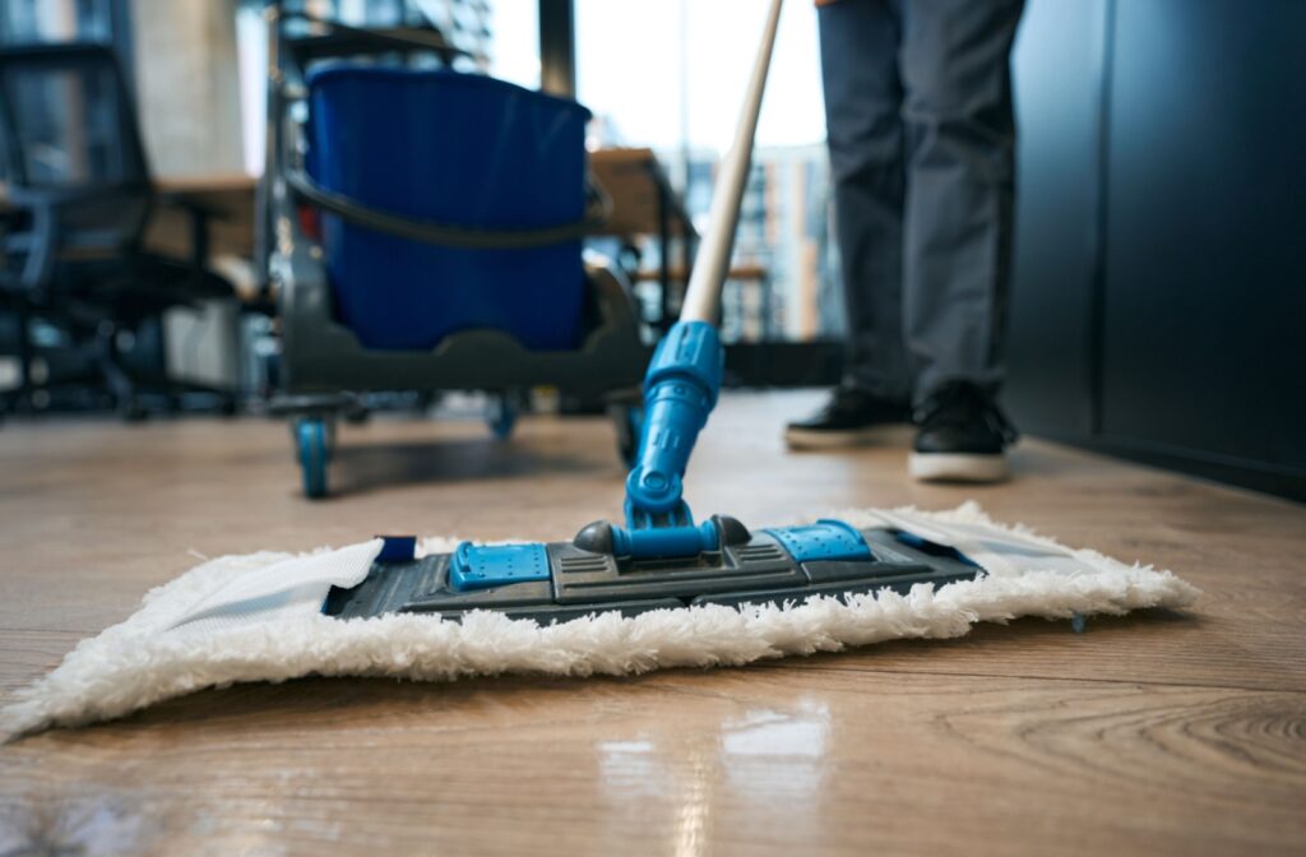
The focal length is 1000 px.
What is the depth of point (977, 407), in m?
1.178
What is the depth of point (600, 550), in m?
0.612
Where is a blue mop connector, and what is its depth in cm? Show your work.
Pixel: (672, 429)
Opposite edges: (660, 549), (694, 322)
Apparent size = √((694 - 660)² + (549 - 322)²) = 230 px
True size ≈ 15.9 cm
Depth = focal length · true size / apparent size = 1000 · 15.9 / 230 = 69.1 cm
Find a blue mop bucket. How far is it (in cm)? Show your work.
Pixel: (448, 185)
Opposite edges: (346, 65), (557, 347)
Apparent size = √((557 - 346)² + (347 - 65)²) = 352 px
True size ≈ 41.5 cm
Depth = focal length · true size / apparent size = 1000 · 41.5 / 352 = 117.9 cm
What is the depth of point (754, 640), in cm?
56.6
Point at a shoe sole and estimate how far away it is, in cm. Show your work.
Pixel: (833, 438)
Opposite edges: (785, 440), (883, 435)
Apparent size = √((883 - 785)² + (440 - 435)²) = 98 px
True size ≈ 15.0 cm
Depth = focal length · true size / apparent size = 1000 · 15.0 / 98 = 153.1 cm
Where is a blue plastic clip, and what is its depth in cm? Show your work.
Pixel: (496, 565)
Opposite edges: (449, 570), (547, 560)
Apparent size = √((547 - 449)² + (570 - 560)²) = 99 px
True size ≈ 5.9 cm
Depth = focal length · true size / apparent size = 1000 · 5.9 / 99 = 59.6 cm
